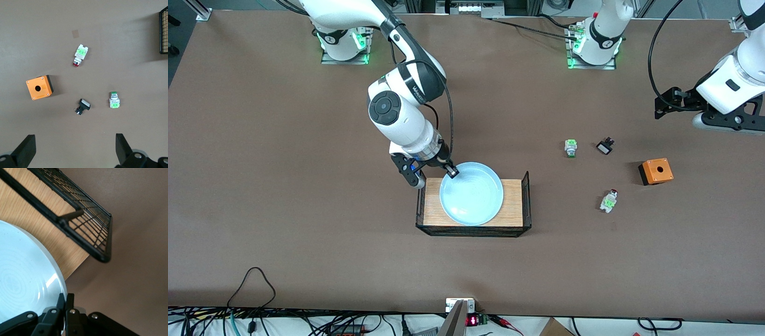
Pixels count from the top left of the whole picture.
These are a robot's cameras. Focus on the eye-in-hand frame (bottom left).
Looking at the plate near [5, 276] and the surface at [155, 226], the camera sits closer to the plate near [5, 276].
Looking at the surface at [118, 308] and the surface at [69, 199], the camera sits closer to the surface at [69, 199].
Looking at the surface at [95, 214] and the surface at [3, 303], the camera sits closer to the surface at [95, 214].
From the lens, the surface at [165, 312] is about 33.9 centimetres away.
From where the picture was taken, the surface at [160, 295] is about 32.8 centimetres away.
